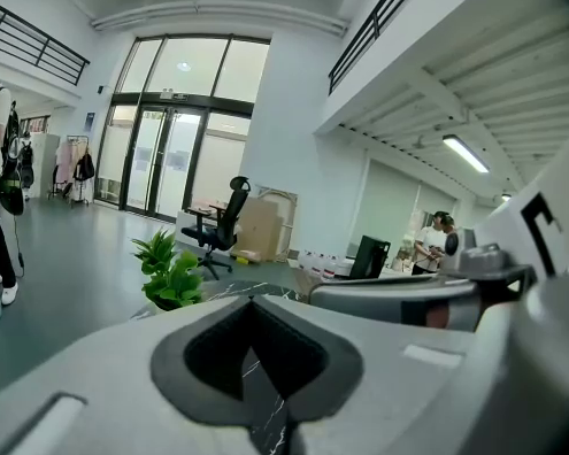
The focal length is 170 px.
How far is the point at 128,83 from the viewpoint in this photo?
2249 mm

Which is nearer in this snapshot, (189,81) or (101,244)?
(101,244)

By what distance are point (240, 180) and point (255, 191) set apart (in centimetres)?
136.6

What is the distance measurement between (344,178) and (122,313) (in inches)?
149.49

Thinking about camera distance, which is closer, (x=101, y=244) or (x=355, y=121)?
(x=101, y=244)

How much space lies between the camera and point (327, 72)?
279.5cm

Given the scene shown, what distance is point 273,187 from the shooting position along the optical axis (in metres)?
3.127

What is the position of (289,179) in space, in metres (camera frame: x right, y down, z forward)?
(0.098, -0.875, 3.143)

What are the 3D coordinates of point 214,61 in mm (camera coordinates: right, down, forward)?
(-1365, -3619, 2613)

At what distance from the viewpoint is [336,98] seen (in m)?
2.102

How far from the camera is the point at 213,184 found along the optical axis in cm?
325.8

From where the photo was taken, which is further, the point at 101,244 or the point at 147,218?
the point at 147,218

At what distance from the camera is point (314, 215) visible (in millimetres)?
3358

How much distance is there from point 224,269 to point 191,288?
6.534 feet

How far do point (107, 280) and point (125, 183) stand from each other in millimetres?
2876

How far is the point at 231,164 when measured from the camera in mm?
3246

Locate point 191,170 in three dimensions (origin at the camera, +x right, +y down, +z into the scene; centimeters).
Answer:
(-188.1, -116.7, 310.3)

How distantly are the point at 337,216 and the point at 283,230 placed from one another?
1125 mm

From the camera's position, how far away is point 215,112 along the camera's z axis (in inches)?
115.97

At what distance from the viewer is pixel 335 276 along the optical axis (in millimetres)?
3642

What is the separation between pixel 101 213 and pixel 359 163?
5.475 m
